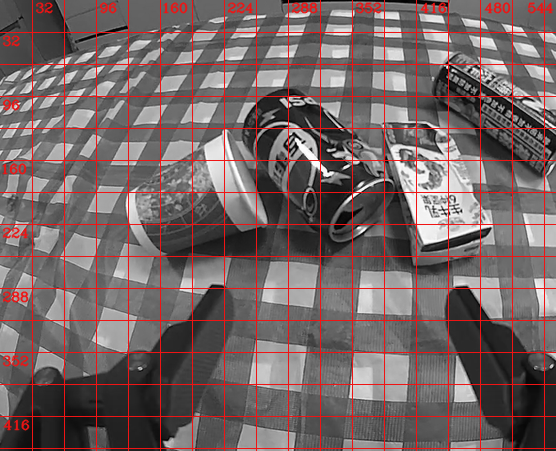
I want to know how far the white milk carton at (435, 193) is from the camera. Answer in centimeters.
21.1
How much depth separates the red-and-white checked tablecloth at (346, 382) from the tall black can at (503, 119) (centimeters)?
3.5
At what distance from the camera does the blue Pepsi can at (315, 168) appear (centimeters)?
19.7
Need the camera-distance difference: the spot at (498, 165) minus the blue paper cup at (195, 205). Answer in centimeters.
3.3
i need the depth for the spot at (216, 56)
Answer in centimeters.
38.5
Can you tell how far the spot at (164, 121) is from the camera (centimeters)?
33.5
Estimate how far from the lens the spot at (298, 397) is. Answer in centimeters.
18.8
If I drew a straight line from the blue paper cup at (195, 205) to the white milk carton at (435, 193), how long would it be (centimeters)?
15.3
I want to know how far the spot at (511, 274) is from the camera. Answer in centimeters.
19.8
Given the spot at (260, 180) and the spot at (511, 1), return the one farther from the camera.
spot at (511, 1)
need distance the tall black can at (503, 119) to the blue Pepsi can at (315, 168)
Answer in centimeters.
16.4
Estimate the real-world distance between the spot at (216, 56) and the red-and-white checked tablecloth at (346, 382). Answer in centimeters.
37.3
